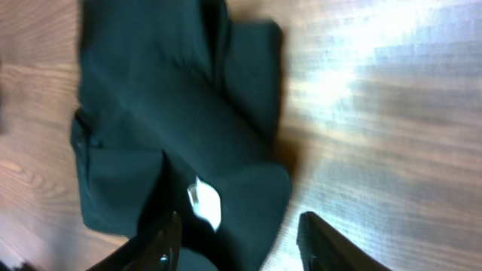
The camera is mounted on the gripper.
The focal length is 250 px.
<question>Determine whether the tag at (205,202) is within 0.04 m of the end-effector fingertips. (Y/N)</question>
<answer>N</answer>
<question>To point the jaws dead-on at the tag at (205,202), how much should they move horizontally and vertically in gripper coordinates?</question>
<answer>0.025 m left / 0.049 m down</answer>
